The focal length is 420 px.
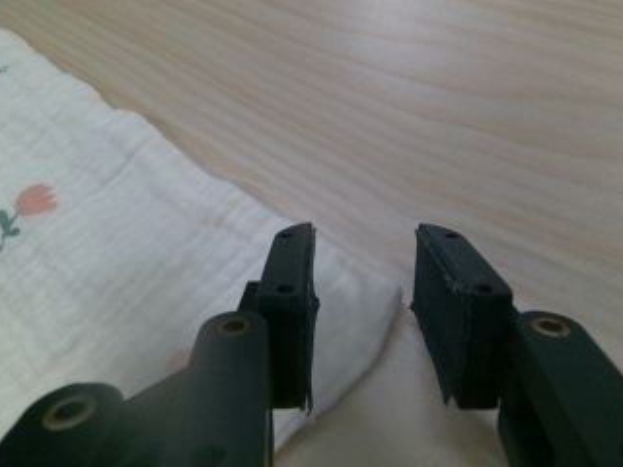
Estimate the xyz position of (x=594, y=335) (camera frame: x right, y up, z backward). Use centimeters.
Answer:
(7.0, -2.5, -10.1)

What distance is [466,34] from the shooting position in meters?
0.161

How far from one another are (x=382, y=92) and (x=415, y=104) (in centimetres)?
1.4

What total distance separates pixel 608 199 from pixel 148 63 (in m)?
0.194

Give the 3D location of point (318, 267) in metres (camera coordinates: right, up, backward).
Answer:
(0.002, -0.010, -0.127)

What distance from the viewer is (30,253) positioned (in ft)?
0.513

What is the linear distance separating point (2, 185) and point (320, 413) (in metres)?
0.164

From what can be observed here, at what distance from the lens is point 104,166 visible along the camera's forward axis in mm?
172

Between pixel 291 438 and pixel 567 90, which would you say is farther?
pixel 567 90

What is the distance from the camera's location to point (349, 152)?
0.146 metres

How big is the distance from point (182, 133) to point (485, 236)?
0.121 metres

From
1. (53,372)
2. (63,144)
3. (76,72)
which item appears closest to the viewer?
(53,372)

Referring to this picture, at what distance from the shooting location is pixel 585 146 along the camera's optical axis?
0.126 metres

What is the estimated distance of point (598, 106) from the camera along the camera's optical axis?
0.132 metres

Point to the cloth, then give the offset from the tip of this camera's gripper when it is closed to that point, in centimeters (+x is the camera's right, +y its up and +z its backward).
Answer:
(63,271), offset (-9.9, -0.7, -3.7)

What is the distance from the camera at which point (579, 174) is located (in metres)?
0.122

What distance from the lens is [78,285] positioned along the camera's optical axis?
14.4 centimetres

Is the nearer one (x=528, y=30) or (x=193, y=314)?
(x=193, y=314)
